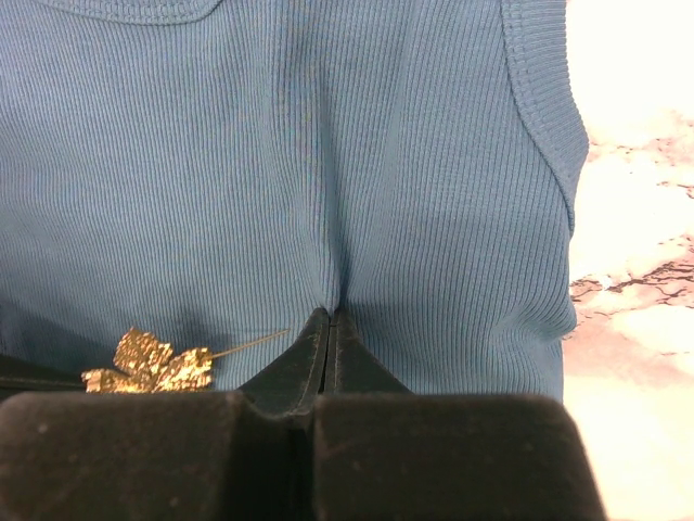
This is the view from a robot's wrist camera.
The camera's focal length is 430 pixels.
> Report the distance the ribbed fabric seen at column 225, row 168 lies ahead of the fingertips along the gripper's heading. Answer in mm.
~31 millimeters.
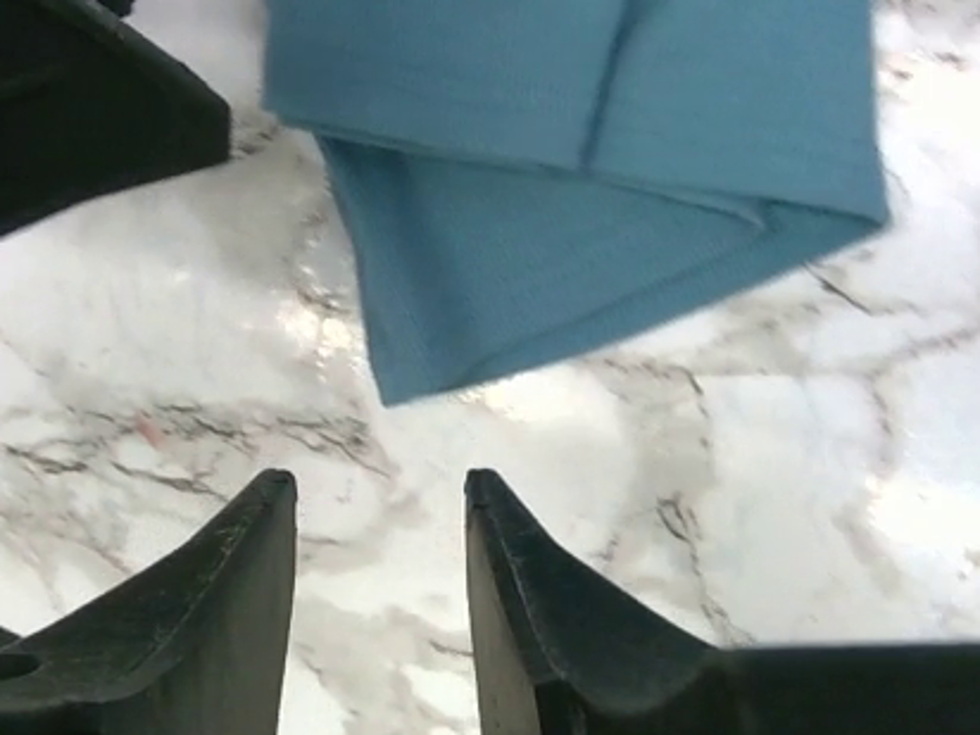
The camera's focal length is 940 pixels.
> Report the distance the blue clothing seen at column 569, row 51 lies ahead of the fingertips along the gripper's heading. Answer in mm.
~104 millimeters.
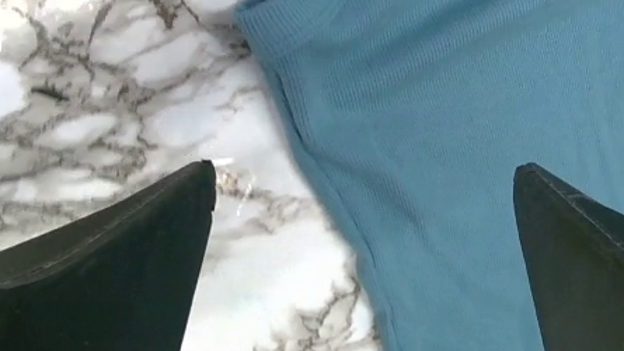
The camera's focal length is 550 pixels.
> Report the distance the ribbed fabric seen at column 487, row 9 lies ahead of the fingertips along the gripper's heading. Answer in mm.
~114 millimeters.
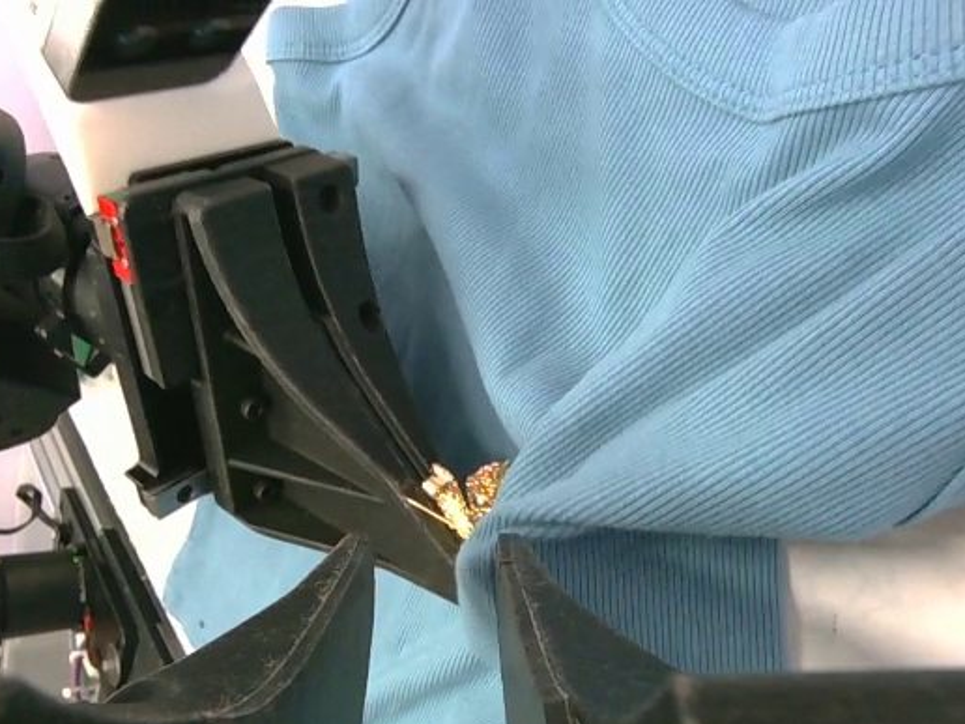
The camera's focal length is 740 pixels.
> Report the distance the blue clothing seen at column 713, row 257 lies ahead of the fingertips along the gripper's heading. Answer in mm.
~49 millimeters.
